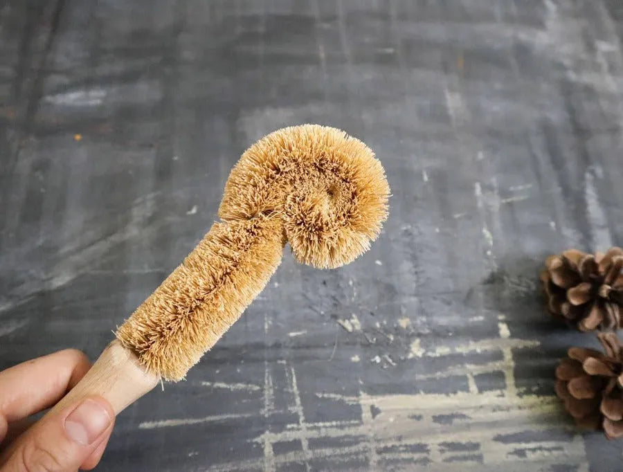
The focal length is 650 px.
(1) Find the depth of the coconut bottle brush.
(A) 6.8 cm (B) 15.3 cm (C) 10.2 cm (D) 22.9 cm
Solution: D
